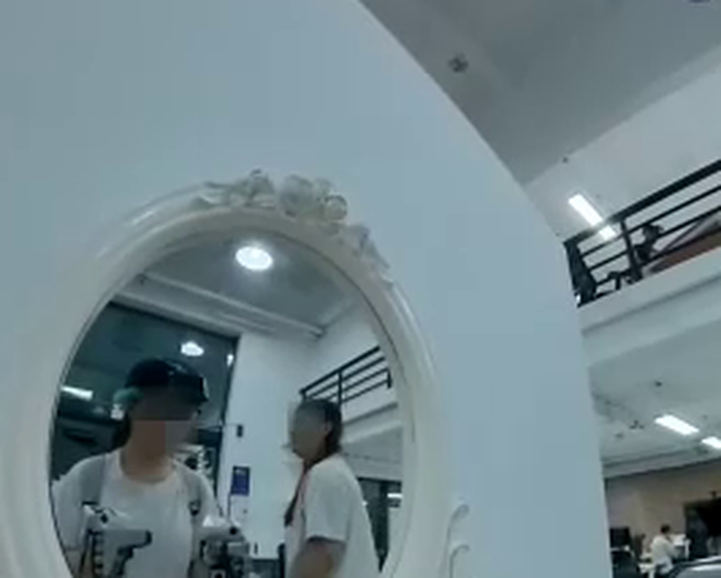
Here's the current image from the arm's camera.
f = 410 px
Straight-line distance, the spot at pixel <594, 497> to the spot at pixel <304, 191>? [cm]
About 97.1 cm
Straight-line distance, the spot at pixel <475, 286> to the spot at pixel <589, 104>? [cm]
About 436.4 cm
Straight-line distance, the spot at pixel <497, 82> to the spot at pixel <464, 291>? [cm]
About 435.1 cm
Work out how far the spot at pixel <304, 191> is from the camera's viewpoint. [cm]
About 60.9 cm
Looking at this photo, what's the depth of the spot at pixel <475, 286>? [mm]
About 847 mm
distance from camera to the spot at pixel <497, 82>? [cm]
About 427.9 cm
